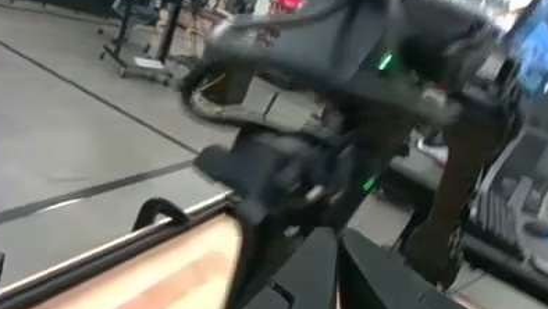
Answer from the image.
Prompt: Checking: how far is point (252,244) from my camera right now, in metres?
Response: 0.292

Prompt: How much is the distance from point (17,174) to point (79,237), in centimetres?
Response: 60.7

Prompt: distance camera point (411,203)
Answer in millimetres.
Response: 1114

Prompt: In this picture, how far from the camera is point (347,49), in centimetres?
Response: 24.3

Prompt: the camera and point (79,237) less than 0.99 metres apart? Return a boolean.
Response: False

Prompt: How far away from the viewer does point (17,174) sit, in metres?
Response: 2.482

